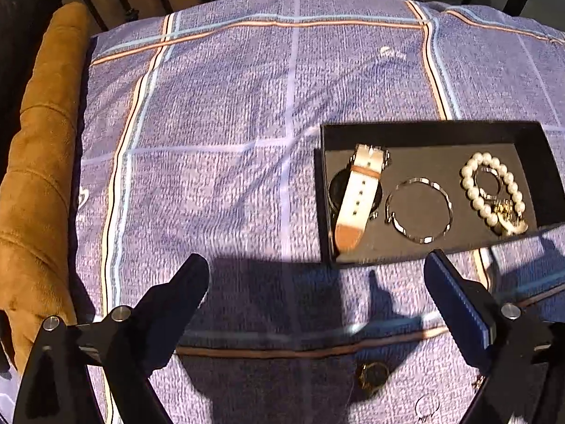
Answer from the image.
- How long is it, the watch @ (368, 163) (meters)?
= 0.066
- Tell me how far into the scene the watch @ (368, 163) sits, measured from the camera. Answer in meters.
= 0.162
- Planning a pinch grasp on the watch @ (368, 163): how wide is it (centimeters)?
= 1.7
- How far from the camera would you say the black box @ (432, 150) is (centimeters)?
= 23.0
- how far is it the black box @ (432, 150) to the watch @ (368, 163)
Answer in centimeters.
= 9.9
